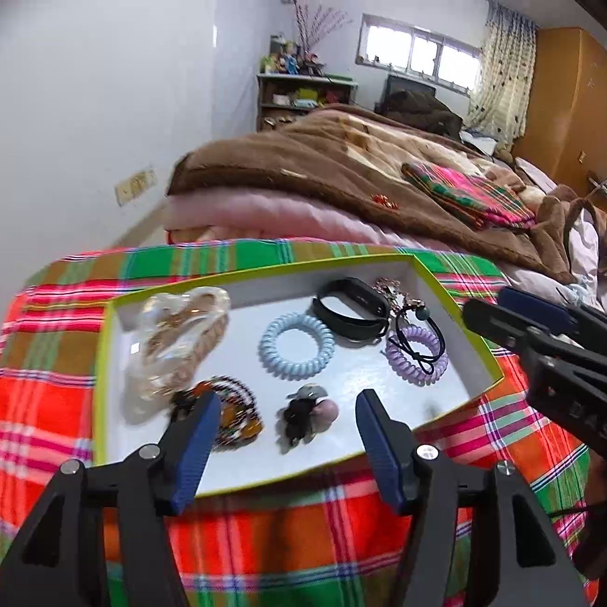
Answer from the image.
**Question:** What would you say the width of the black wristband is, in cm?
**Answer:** 6.6

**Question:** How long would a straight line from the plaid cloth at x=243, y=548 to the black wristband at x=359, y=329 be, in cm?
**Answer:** 17.2

